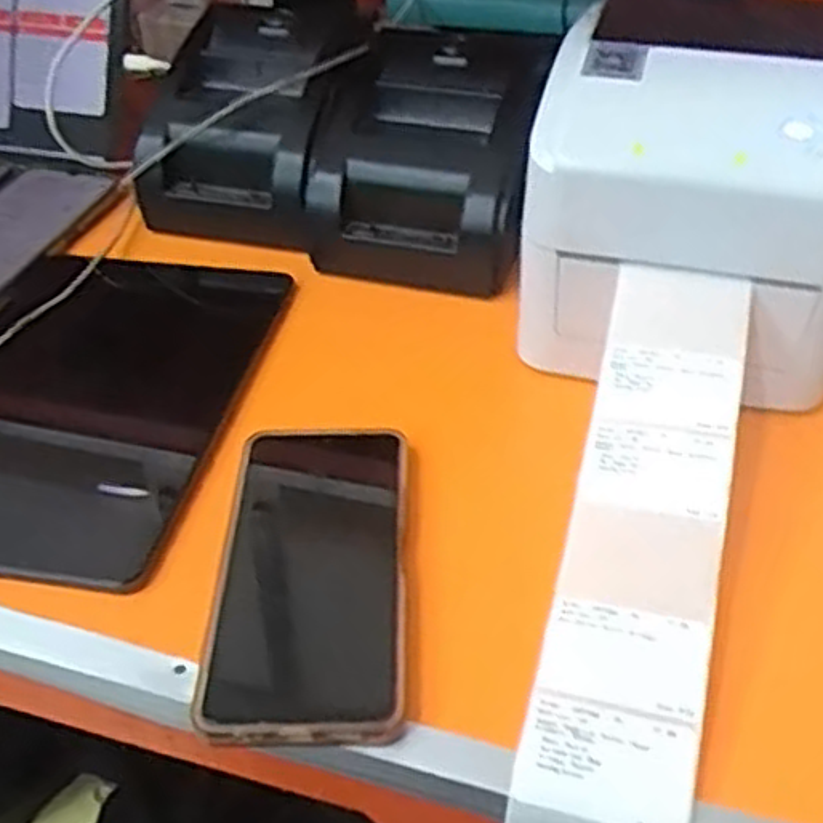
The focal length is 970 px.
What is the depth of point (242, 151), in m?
0.610
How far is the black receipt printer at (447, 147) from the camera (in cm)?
61.8
